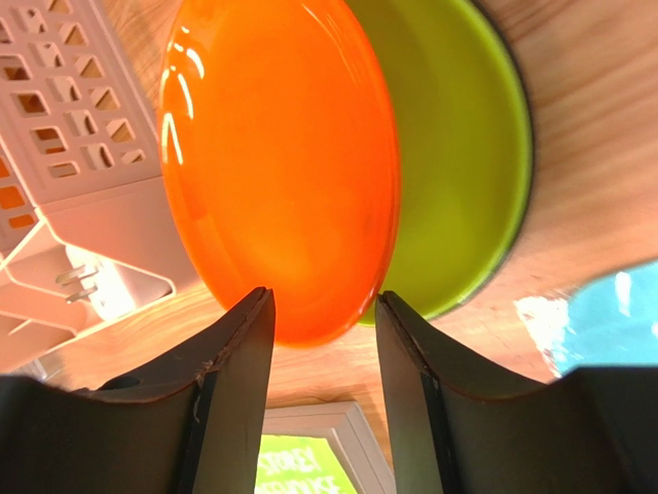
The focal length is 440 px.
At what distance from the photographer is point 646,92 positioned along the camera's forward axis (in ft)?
0.470

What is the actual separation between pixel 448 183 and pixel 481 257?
31 millimetres

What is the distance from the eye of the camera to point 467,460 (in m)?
0.058

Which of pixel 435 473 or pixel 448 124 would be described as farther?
pixel 448 124

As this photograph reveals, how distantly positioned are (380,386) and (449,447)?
19.6 centimetres

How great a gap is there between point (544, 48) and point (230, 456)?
0.526 ft

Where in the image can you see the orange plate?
(283,154)

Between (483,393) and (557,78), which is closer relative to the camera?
(483,393)

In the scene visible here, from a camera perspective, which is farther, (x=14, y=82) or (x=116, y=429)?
(x=14, y=82)

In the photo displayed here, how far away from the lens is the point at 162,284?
0.257m

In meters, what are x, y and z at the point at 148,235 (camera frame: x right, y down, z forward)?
(-0.103, -0.007, 0.250)

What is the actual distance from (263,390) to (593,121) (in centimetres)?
14.2

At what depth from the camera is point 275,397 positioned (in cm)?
30.5

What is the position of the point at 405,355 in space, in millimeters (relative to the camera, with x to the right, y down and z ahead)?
(15, 22, 89)

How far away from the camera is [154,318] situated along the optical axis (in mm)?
360

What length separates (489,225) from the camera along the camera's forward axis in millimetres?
161

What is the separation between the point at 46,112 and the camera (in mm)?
231

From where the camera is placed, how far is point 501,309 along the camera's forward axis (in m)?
0.195

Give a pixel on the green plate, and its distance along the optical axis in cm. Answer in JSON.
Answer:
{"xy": [467, 154], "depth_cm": 16.2}
